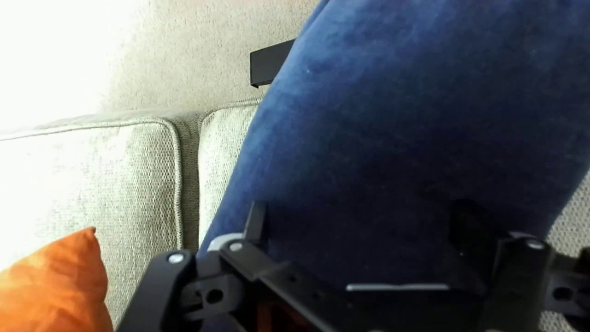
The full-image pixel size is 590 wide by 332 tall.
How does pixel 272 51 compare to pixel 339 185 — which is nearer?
pixel 339 185

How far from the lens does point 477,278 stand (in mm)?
148

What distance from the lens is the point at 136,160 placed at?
0.404 meters

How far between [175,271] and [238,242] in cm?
2.3

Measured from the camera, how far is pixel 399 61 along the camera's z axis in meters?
0.139

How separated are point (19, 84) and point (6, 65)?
0.394 ft

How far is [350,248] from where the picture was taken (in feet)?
0.514

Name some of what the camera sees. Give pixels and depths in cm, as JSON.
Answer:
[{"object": "pillow", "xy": [405, 115], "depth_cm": 14.1}]

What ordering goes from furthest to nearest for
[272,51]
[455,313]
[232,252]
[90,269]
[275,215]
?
1. [272,51]
2. [90,269]
3. [275,215]
4. [232,252]
5. [455,313]

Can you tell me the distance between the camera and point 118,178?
0.412m

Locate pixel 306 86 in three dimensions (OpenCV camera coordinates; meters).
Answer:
(0.004, -0.037, 0.152)

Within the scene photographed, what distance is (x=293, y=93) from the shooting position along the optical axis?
0.154 m

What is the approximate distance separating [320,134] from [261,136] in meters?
0.029

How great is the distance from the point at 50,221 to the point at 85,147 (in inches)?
4.35

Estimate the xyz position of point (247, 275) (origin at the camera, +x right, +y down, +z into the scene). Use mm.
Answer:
(-14, 31, 98)

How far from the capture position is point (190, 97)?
0.983 meters

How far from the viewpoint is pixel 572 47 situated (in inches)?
4.83

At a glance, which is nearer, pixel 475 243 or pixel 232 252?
pixel 232 252
